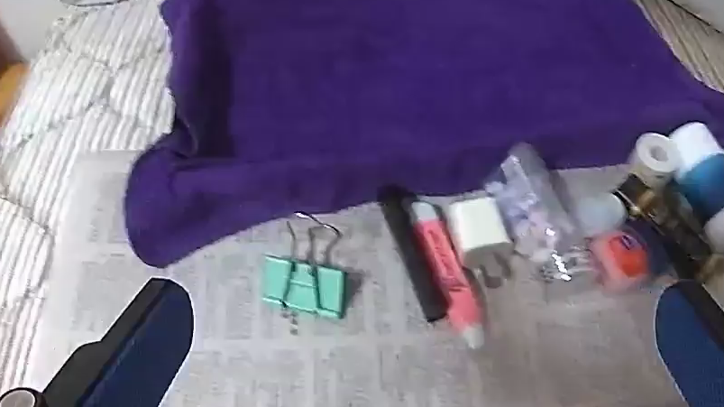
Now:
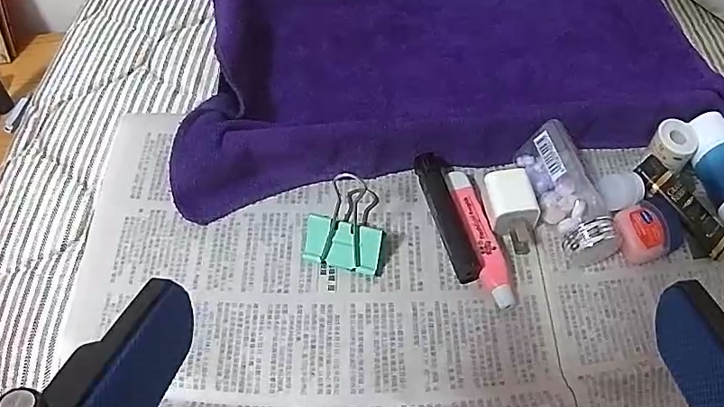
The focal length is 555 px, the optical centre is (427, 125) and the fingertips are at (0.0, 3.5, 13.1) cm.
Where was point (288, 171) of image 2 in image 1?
[245, 209]
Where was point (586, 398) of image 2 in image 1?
out of view
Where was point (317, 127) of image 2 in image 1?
[275, 163]
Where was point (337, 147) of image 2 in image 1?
[296, 182]
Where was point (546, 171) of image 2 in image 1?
[517, 198]
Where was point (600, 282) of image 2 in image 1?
[578, 316]
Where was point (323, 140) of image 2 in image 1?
[280, 176]
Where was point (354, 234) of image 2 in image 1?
[313, 276]
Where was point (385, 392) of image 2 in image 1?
out of view
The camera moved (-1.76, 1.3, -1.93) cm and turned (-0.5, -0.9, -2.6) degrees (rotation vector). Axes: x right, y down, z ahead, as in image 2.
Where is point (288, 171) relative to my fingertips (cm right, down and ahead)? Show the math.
Match in image 1: (245, 209)
Lens distortion: too large to triangulate
Estimated depth ≈ 31.5 cm
Right of the camera ≈ -8.1 cm
Down from the camera ≈ 2.7 cm
Offset = (right, down, depth) − fingertips = (-8.1, 2.7, 31.5) − (0.0, 3.5, 13.1) = (-8.1, -0.8, 18.4) cm
Between the fingers? no
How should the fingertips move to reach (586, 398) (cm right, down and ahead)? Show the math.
Match in image 1: out of view, so can't triangulate
Estimated depth ≈ 24.1 cm
Right of the camera ≈ 7.8 cm
Down from the camera ≈ 13.4 cm
Offset = (right, down, depth) − fingertips = (7.8, 13.4, 24.1) − (0.0, 3.5, 13.1) = (7.8, 9.9, 11.0) cm
Between the fingers? no
